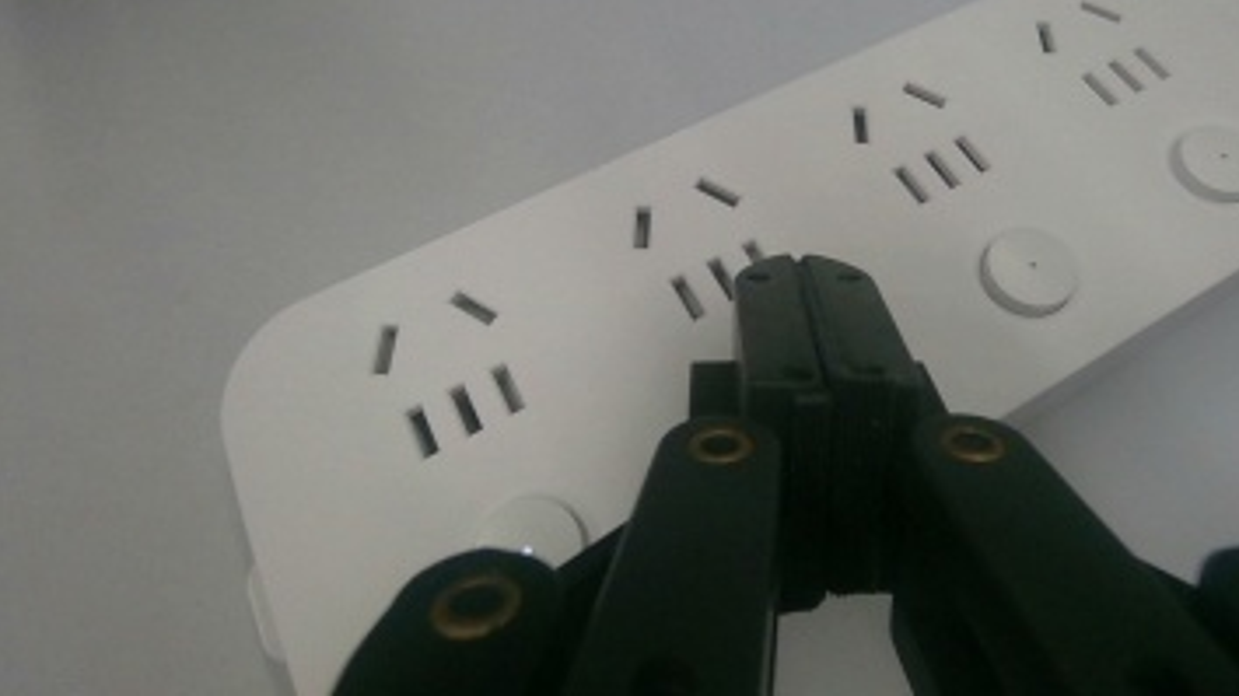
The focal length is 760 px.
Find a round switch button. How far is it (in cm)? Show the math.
Pixel: (1030, 278)
Endpoints: (989, 252), (1074, 294)
Size in pixels = √((1074 - 989)² + (294 - 252)²) = 95 px
Actual size ≈ 1.4 cm
Depth = focal length × actual size / size in pixels = 760 × 1.4 / 95 = 11.2 cm
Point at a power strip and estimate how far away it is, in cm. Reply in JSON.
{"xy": [1065, 155], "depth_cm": 13.0}
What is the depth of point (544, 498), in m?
0.101
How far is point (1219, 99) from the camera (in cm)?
13.6
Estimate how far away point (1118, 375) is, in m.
0.146
